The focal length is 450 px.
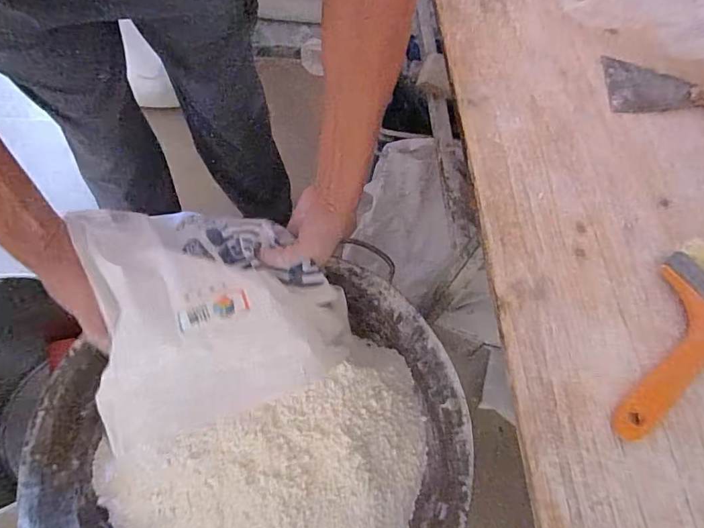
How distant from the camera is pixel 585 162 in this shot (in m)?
0.486

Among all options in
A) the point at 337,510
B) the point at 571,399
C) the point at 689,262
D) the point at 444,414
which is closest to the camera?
the point at 571,399

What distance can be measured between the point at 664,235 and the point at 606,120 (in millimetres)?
155

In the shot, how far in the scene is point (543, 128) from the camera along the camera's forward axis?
0.497m

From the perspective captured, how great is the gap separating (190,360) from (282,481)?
0.212m

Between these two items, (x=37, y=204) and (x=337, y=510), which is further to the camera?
(x=337, y=510)

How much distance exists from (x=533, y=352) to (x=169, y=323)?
0.333 m

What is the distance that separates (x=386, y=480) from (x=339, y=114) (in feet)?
1.469

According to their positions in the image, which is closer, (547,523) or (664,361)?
(547,523)

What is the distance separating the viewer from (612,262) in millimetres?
426

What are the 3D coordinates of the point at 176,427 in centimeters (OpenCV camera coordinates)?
(-16.3, 15.2, 41.9)

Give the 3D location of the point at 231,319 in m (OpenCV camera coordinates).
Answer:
(-0.117, 0.055, 0.441)

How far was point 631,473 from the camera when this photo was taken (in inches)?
13.35

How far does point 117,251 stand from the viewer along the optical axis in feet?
1.506

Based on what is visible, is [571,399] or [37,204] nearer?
[571,399]

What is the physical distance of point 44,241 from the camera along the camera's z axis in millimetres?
446

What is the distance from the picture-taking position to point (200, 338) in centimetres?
43.1

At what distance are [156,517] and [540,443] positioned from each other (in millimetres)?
440

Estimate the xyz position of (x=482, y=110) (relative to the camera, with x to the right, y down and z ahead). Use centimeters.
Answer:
(14.4, -17.0, 50.2)

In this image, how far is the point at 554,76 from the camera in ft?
1.767

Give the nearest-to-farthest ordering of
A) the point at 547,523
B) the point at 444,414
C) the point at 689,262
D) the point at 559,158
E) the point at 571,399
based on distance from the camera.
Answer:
the point at 547,523 < the point at 571,399 < the point at 689,262 < the point at 559,158 < the point at 444,414

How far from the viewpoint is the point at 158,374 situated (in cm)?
42.8

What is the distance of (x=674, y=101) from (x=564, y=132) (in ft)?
0.506
